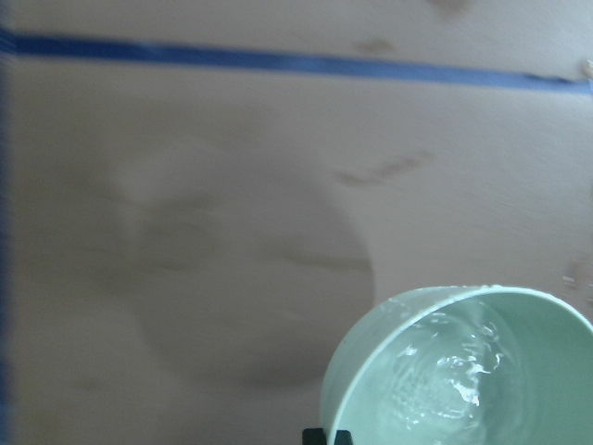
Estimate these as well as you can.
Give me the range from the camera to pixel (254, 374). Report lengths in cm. 22.8 centimetres
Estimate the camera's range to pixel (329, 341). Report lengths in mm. 242 millimetres
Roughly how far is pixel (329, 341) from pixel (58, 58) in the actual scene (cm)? 19.1 centimetres
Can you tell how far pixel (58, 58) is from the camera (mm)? 183 millimetres
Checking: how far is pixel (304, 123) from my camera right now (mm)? 223 millimetres
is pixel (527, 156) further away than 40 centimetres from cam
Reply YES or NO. NO
